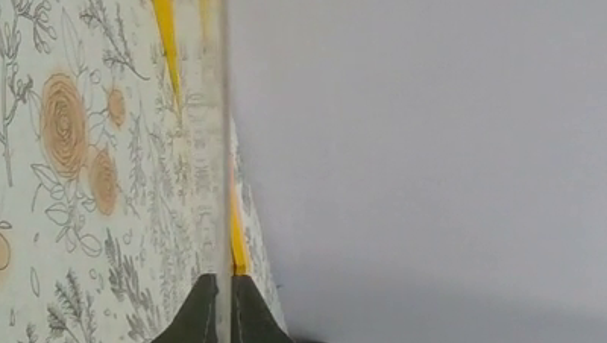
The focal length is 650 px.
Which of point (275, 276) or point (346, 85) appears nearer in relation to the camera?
point (346, 85)

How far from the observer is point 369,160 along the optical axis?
0.618m

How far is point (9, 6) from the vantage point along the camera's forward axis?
20.0 centimetres

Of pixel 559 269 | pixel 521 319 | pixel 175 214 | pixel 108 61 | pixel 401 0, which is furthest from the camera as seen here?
pixel 521 319

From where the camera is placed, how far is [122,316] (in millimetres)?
277

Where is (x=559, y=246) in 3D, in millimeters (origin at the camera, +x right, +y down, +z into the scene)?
(270, 81, 720)

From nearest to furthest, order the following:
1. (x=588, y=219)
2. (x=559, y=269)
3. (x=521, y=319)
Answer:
1. (x=588, y=219)
2. (x=559, y=269)
3. (x=521, y=319)

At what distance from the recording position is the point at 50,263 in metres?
0.216

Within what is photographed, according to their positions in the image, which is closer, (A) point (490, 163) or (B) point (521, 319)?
(A) point (490, 163)

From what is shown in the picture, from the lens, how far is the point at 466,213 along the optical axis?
679mm

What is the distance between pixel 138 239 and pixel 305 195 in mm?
364

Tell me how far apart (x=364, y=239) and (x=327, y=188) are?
99 mm

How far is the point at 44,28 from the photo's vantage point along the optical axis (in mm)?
223

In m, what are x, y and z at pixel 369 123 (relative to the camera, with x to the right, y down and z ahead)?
(0.056, -0.041, 0.580)

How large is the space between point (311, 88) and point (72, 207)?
1.108 feet

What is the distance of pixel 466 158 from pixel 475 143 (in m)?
0.020

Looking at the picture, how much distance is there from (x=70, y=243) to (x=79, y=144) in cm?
3.9

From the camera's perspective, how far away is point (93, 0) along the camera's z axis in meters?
0.270

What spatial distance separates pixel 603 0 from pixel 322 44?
7.82 inches

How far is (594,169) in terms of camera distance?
2.043 feet

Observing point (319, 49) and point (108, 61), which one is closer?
point (108, 61)

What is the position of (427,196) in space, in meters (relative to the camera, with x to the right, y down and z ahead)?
(0.120, 0.025, 0.660)

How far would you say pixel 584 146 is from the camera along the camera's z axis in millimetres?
599
